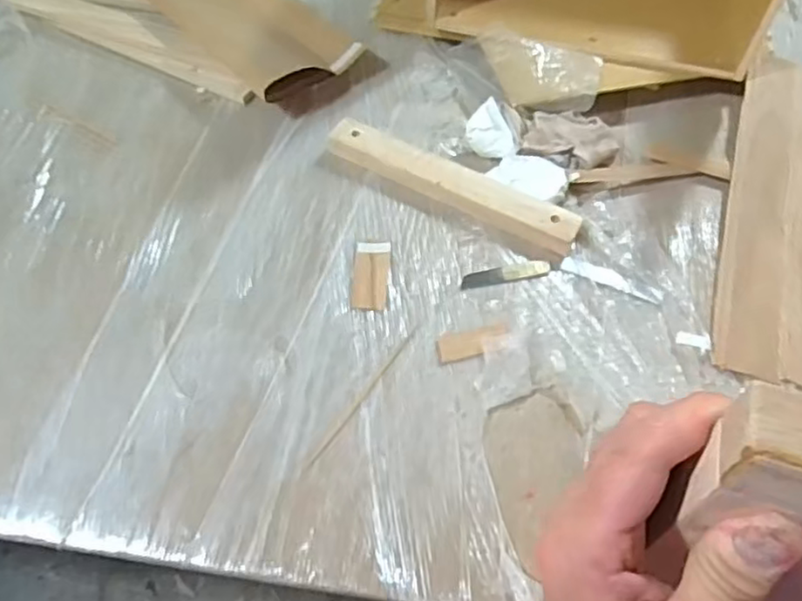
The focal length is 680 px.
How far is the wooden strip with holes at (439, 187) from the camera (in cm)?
73.7
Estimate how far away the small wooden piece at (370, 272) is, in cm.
67.1
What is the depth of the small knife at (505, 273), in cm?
67.9
